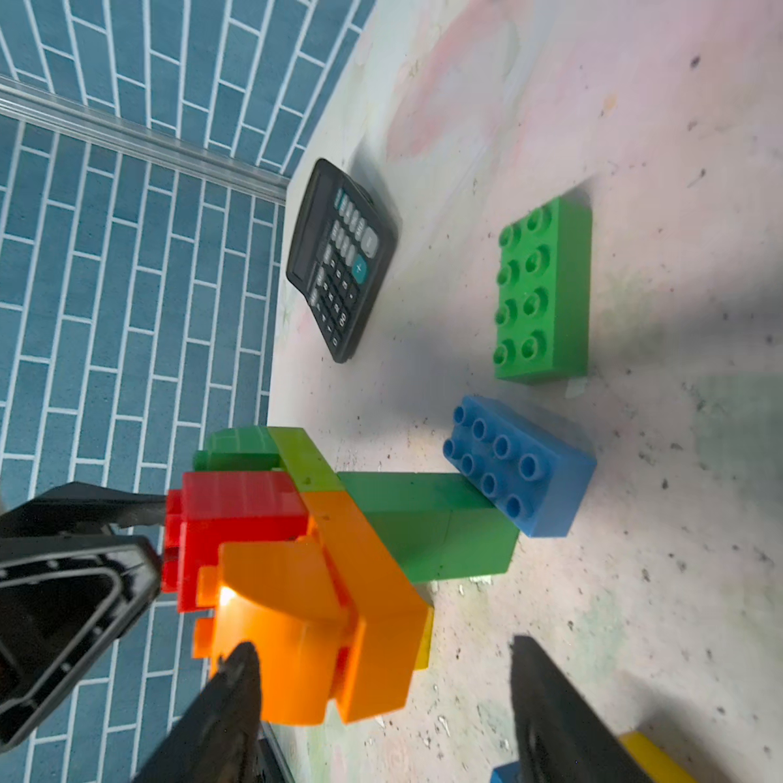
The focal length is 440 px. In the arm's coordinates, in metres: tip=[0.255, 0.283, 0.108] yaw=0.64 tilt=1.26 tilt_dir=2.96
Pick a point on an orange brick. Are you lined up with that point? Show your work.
Orange brick: at (317, 611)
Going straight down, the gripper lands at: (664, 631)
Gap right in the picture ≈ -0.013 m
Gap up in the picture ≈ 0.007 m
Picture right, in the arm's axes = (cos(yaw), sin(yaw)) = (cos(0.64), sin(0.64)) = (0.802, 0.597)
Picture up, in the arm's axes = (-sin(yaw), cos(yaw)) = (-0.597, 0.802)
Move = gap right · picture right + gap up · picture up = -0.013 · (0.802, 0.597) + 0.007 · (-0.597, 0.802) = (-0.015, -0.002) m
Goal = tip + move = (0.255, 0.283) + (-0.015, -0.002) = (0.240, 0.281) m
Distance to move = √((-0.015)² + (-0.002)²) = 0.015 m
Lined up (within 0.02 m)? 0.015 < 0.02, so yes
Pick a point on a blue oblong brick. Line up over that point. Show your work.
Blue oblong brick: at (521, 467)
Going straight down, the gripper lands at: (664, 631)
Gap right in the picture ≈ -0.027 m
Gap up in the picture ≈ 0.049 m
Picture right, in the arm's axes = (cos(yaw), sin(yaw)) = (cos(0.64), sin(0.64)) = (0.802, 0.597)
Picture up, in the arm's axes = (-sin(yaw), cos(yaw)) = (-0.597, 0.802)
Move = gap right · picture right + gap up · picture up = -0.027 · (0.802, 0.597) + 0.049 · (-0.597, 0.802) = (-0.051, 0.023) m
Goal = tip + move = (0.255, 0.283) + (-0.051, 0.023) = (0.204, 0.306) m
Distance to move = √((-0.051)² + 0.023²) = 0.056 m
Lined up already (within 0.02 m)? 0.056 ≥ 0.02, so no
